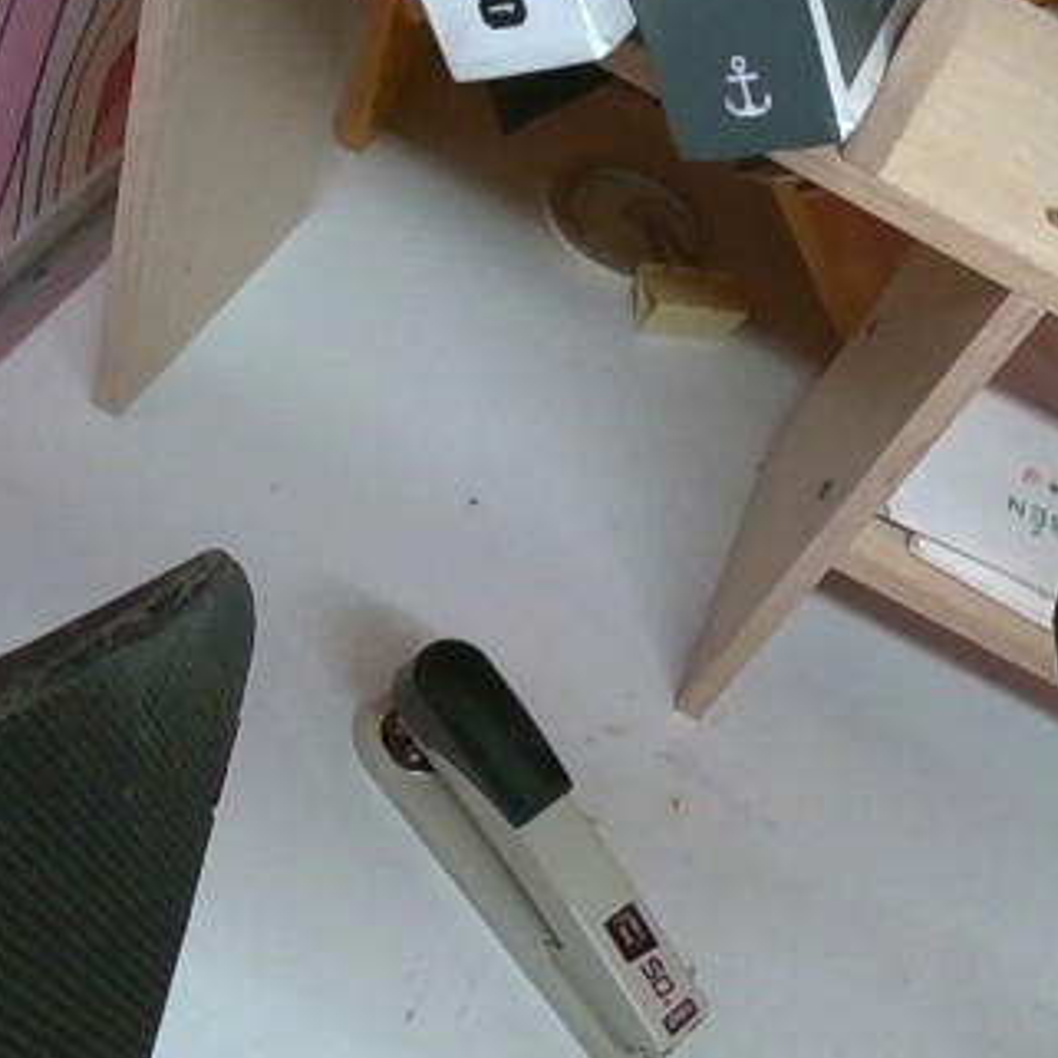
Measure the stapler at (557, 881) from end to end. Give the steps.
Real size: about 14.2 cm
Edges: (397, 675), (680, 1039)
Size in the image = sqrt((680 - 397)^2 + (1039 - 675)^2) = 461 px
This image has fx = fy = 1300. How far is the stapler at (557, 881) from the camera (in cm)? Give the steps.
Depth = focal length * real size / size in the image = 1300 * 14.2 / 461 = 40.0 cm
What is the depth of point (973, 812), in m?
0.53
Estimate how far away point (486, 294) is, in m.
0.61
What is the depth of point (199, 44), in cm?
37.9
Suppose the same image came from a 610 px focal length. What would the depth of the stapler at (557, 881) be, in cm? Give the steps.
Depth = focal length * real size / size in the image = 610 * 14.2 / 461 = 18.8 cm
